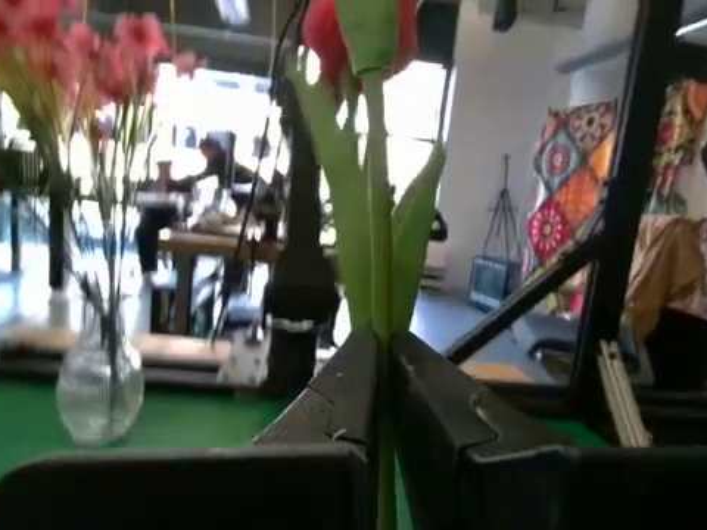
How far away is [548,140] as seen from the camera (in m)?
3.295

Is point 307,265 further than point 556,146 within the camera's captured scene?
No

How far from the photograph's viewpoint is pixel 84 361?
1.364 feet

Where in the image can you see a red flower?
(357, 30)

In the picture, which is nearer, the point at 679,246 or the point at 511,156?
the point at 679,246

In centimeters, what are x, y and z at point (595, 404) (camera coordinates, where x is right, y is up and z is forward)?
(28.9, -16.6, 57.3)

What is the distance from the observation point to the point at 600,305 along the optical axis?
56.2cm

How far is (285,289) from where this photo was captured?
1.725 ft

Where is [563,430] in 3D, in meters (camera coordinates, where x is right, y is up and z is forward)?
(0.242, -0.191, 0.553)

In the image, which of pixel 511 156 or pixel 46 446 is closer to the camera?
pixel 46 446

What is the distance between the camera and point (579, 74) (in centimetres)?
436.9

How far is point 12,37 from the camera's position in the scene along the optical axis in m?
0.352

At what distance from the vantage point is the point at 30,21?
1.191ft

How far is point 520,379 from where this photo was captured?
2.174 feet

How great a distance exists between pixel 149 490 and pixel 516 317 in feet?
1.866

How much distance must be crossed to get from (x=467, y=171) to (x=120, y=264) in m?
4.702

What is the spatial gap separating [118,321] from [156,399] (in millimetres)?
125

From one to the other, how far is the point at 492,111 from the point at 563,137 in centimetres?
169.0
